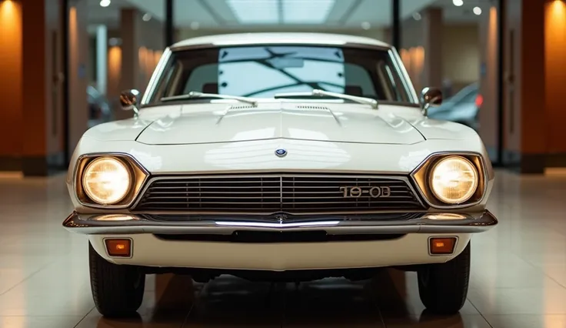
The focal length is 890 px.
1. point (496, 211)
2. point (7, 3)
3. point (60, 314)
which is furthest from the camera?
point (7, 3)

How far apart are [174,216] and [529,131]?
1021cm

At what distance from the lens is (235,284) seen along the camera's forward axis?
4.25 metres

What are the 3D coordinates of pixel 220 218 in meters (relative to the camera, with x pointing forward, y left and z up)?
(3.01, 0.21, -0.18)

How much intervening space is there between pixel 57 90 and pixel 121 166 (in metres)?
10.2

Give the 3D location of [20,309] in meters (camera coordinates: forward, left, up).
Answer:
(3.74, 1.11, -0.61)

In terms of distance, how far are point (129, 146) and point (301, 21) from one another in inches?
862

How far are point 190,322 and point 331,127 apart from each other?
94 centimetres

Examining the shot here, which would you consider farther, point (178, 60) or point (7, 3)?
point (7, 3)

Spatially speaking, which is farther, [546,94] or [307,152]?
[546,94]

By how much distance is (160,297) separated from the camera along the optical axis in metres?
3.97

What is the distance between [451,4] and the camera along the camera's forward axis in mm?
19828

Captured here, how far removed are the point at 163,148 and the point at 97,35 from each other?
2636 centimetres

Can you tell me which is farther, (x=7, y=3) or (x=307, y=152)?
(x=7, y=3)

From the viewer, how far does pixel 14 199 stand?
28.4ft

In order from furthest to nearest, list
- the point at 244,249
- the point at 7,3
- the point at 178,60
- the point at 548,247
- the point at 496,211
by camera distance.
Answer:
the point at 7,3 > the point at 496,211 > the point at 548,247 > the point at 178,60 > the point at 244,249

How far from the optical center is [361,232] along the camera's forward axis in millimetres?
3002

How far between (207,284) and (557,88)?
9.55 meters

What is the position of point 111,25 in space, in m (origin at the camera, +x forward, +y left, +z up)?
(26.14, 5.04, 4.09)

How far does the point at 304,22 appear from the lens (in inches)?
976

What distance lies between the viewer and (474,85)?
25.0m

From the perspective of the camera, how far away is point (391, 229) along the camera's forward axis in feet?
9.87

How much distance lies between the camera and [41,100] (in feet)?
39.8
